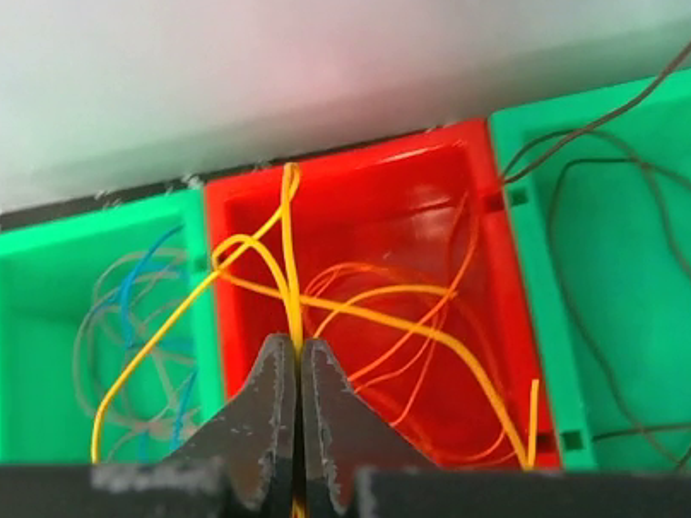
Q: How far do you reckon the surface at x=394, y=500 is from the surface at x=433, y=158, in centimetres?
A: 24.6 centimetres
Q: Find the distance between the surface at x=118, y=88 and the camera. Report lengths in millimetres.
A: 270 millimetres
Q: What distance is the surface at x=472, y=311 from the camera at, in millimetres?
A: 315 millimetres
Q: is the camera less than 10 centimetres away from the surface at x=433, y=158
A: nope
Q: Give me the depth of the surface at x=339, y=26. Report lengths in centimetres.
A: 24.4 centimetres
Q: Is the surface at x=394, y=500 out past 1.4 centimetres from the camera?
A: yep
